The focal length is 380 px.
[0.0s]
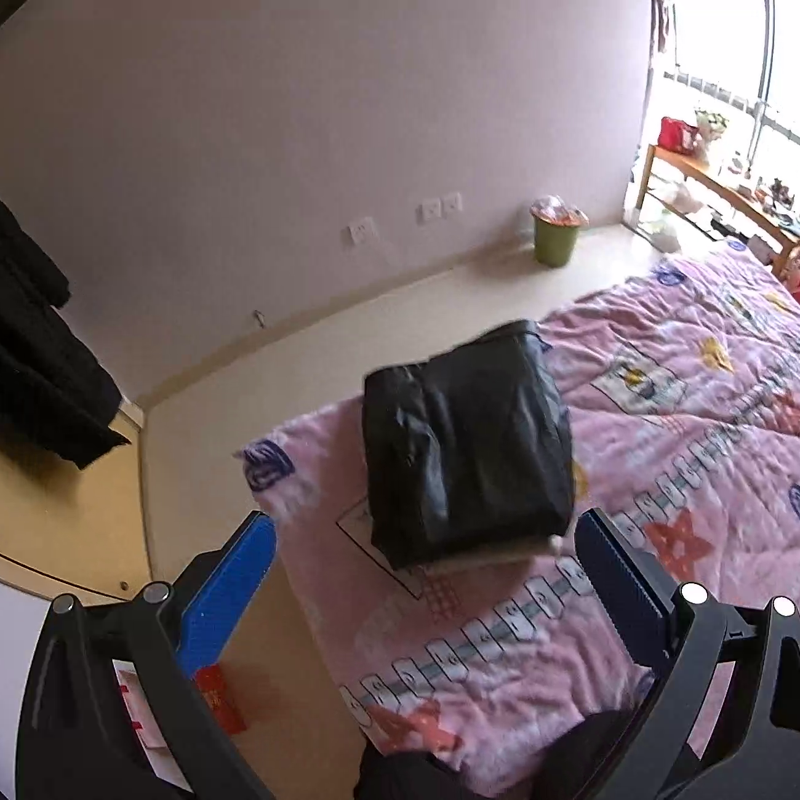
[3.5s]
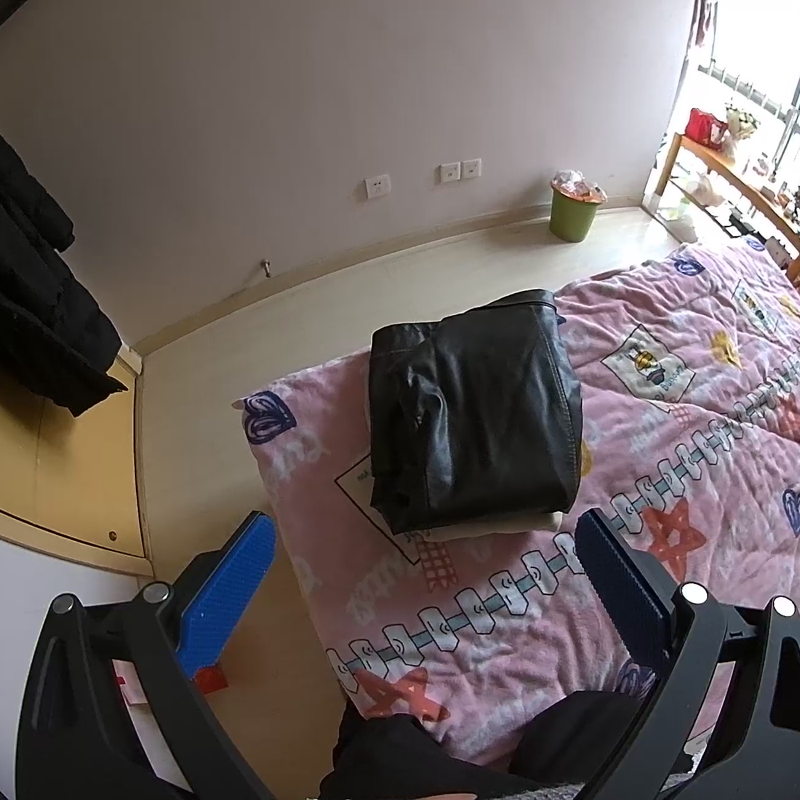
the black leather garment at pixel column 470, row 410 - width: 12.2 inches
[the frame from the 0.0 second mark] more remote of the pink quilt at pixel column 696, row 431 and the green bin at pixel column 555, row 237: the green bin
